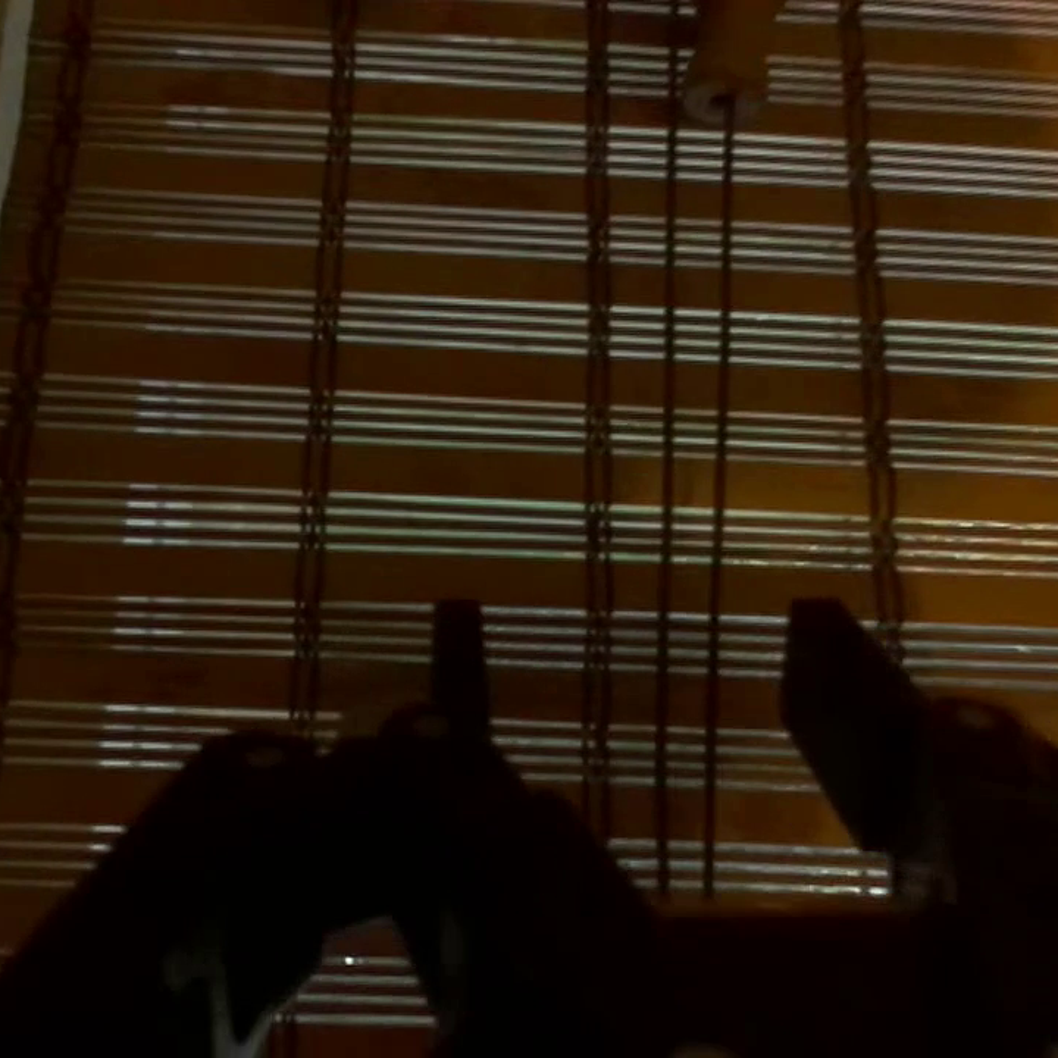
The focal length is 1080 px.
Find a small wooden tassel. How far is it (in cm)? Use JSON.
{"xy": [729, 58], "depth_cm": 21.0}
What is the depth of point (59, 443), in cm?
18.8
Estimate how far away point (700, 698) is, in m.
0.184
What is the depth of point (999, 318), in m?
0.201
